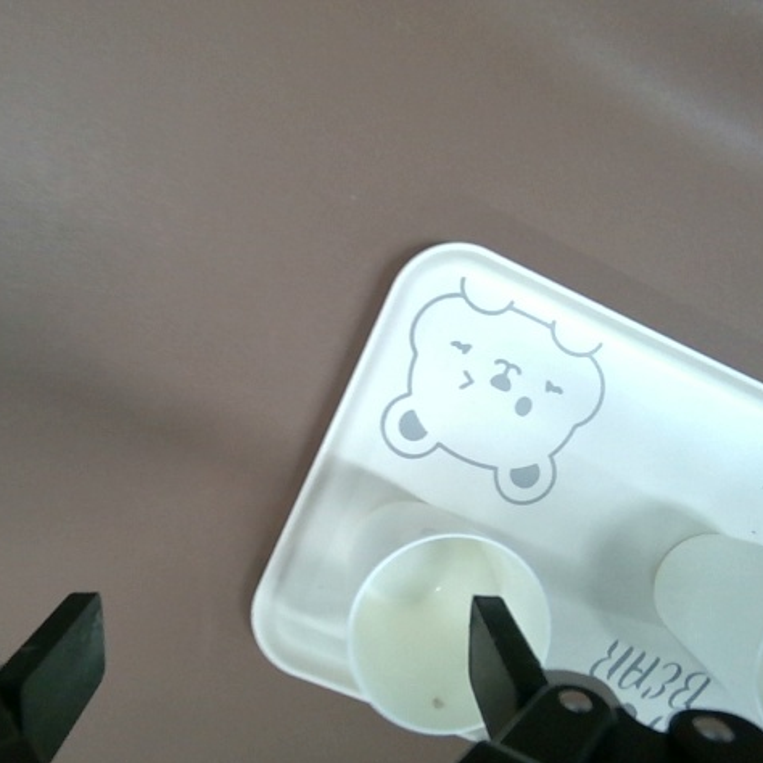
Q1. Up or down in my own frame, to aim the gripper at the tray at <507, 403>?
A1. up

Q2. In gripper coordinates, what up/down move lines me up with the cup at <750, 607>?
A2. down by 3.4 centimetres

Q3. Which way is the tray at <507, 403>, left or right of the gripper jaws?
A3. right

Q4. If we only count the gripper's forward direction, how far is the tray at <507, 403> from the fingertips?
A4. approx. 14.5 centimetres

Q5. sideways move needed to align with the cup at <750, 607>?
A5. right by 18.6 centimetres

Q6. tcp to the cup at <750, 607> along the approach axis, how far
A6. approx. 8.9 centimetres

